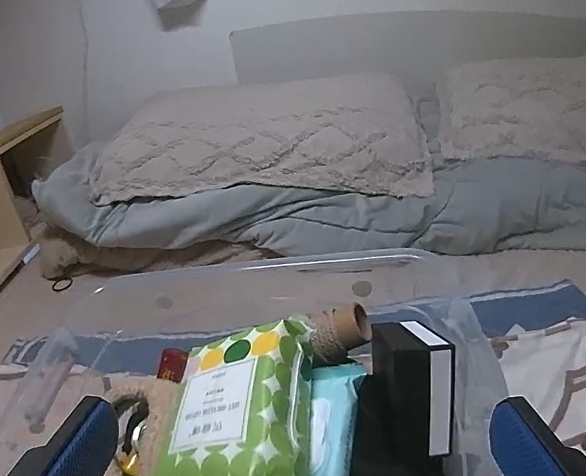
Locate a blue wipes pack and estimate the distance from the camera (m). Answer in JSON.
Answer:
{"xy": [332, 440], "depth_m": 0.308}

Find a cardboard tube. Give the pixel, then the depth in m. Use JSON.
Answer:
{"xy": [339, 329], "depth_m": 0.388}

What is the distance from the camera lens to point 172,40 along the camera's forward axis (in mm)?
1094

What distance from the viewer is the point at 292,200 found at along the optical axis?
78.3 cm

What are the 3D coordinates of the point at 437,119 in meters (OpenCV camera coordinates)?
(0.312, -0.263, 0.895)

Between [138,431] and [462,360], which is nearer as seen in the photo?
[462,360]

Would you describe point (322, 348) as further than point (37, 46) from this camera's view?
No

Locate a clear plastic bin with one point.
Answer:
(481, 354)

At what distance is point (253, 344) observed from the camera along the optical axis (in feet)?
1.13

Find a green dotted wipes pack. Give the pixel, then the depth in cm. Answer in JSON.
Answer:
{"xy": [232, 411], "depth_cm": 29.3}

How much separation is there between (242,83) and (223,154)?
0.41 metres

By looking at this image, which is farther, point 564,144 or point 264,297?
point 564,144

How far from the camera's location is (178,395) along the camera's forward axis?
341 millimetres

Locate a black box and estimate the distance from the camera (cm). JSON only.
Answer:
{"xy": [410, 411], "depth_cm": 30.5}

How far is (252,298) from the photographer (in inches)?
17.24

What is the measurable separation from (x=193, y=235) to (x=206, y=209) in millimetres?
57

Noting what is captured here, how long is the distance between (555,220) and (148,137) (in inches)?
32.32

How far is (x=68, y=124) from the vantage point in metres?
1.21

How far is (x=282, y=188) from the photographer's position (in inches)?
30.82

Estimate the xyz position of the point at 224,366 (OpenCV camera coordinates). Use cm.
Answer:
(-5.6, 10.3, 33.8)

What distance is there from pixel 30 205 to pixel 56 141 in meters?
0.22

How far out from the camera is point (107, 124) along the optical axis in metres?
1.22
